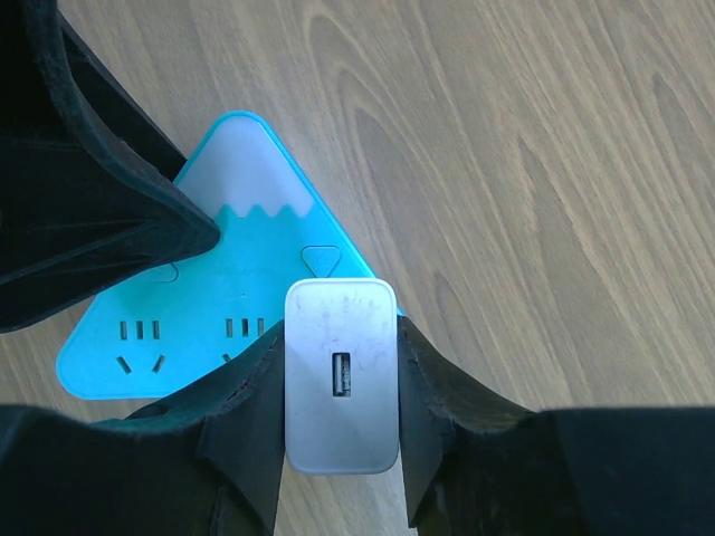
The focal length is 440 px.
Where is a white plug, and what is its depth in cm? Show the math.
Location: (341, 321)
Edges: (341, 279), (341, 474)
Size in pixels = 474 - 279 = 195 px
Actual size ≈ 5.3 cm
Distance = focal length · actual size / size in pixels = 440 · 5.3 / 195 = 12.0 cm
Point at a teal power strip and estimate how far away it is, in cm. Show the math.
Location: (170, 324)
Edges: (57, 365), (312, 186)
Size in pixels = √((312 - 57)² + (365 - 186)²) = 312 px
Actual size ≈ 12.4 cm
Distance = focal length · actual size / size in pixels = 440 · 12.4 / 312 = 17.5 cm
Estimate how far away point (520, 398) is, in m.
0.223
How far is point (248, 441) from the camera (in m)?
0.083
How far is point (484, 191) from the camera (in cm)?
23.2
